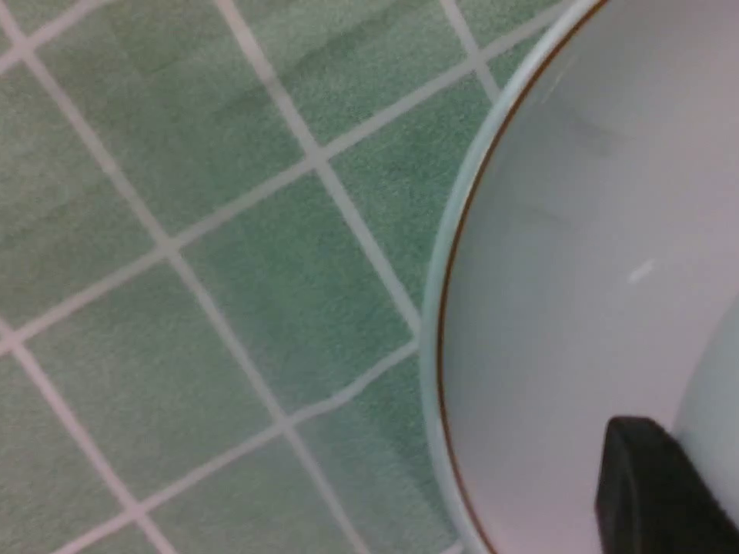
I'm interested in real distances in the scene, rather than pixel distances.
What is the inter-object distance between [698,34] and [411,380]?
3.84 inches

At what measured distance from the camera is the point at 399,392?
0.161 meters

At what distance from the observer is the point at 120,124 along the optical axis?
14.8cm

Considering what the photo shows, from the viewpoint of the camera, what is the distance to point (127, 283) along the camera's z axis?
0.505 ft

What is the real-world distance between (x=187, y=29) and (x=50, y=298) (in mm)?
63

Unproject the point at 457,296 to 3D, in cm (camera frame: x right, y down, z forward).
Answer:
(2.0, 0.5, 15.9)

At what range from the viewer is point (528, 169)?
0.154m

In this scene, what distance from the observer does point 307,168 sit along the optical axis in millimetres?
151

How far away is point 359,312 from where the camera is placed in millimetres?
157

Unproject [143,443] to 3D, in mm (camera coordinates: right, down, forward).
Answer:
(-51, 38, 160)

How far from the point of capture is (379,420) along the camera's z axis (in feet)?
0.530

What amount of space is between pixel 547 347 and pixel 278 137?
78 mm

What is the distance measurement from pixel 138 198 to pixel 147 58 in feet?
0.093

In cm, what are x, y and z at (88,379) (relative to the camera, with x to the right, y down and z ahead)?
(-6.1, 2.3, 15.8)

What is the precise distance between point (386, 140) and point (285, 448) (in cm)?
7.4

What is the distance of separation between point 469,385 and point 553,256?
1.43 inches

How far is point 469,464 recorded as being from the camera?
16.7cm

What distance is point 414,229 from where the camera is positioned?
15.4 centimetres
